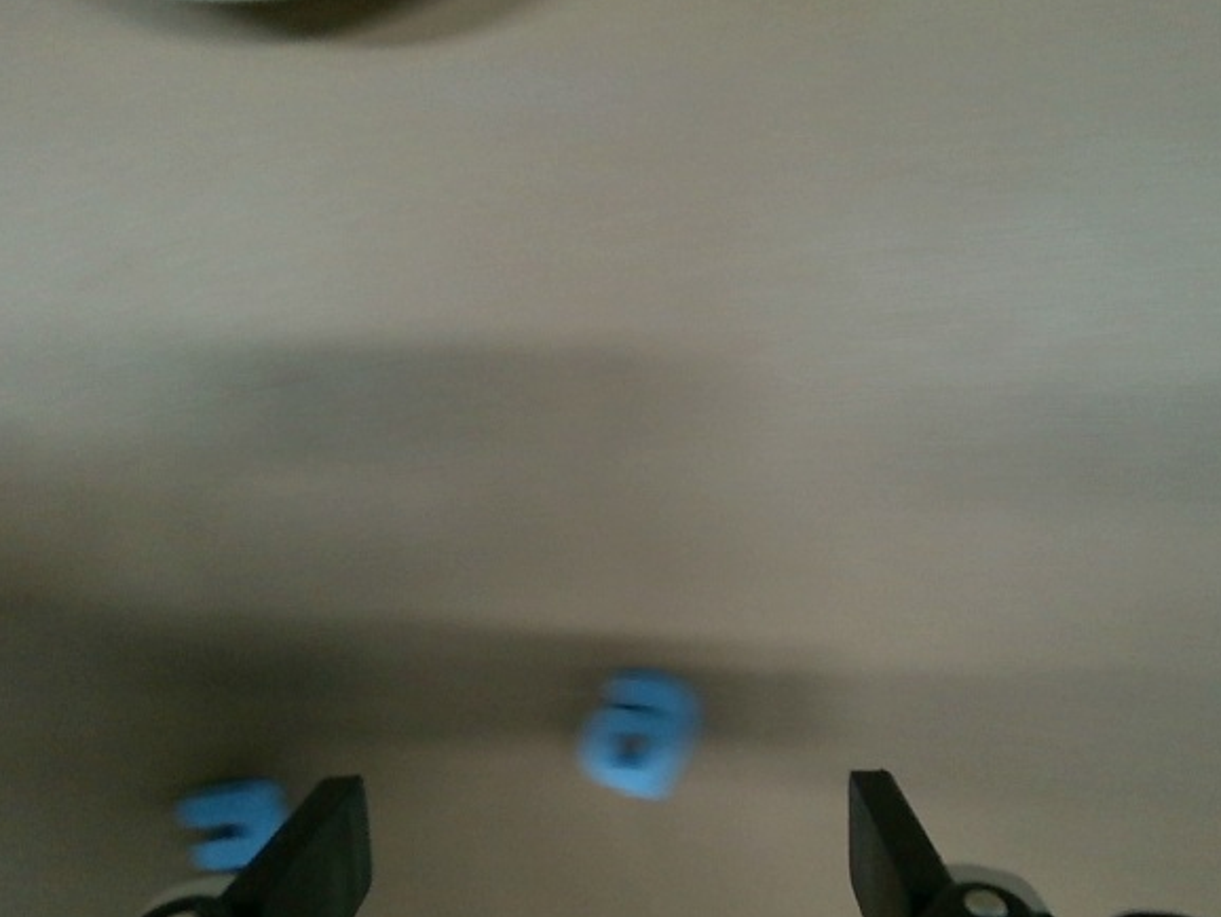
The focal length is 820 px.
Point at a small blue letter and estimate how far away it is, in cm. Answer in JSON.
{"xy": [639, 736], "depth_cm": 22.5}
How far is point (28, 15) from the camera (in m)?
0.21
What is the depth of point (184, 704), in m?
0.24
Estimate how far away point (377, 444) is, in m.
0.22
